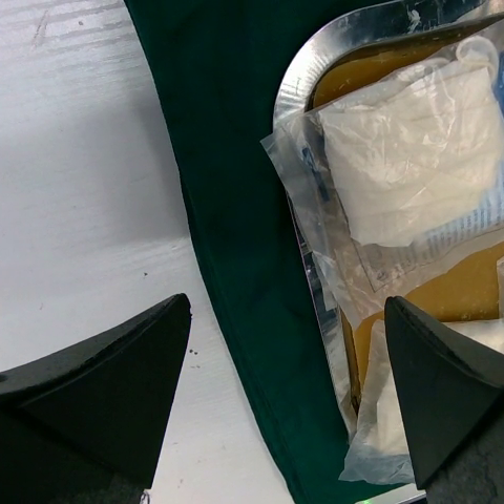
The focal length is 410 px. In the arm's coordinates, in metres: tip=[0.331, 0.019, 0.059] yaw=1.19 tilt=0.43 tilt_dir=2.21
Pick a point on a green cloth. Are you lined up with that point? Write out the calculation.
Green cloth: at (218, 57)
Spot straight below the gripper: (272, 253)
Gap right in the picture ~ -0.015 m
Gap up in the picture ~ 0.079 m
Picture right, in the arm's axes = (cos(yaw), sin(yaw)) = (cos(1.19), sin(1.19)) = (0.372, 0.928)
Picture up, in the arm's axes = (-sin(yaw), cos(yaw)) = (-0.928, 0.372)
Move = gap right * picture right + gap up * picture up = -0.015 * (0.372, 0.928) + 0.079 * (-0.928, 0.372) = (-0.079, 0.015) m
Goal = tip + move = (0.331, 0.019) + (-0.079, 0.015) = (0.252, 0.034) m
Length of the move = sqrt((-0.079)**2 + 0.015**2) = 0.080 m
Lined up (within 0.02 m)? 0.080 >= 0.02, so no
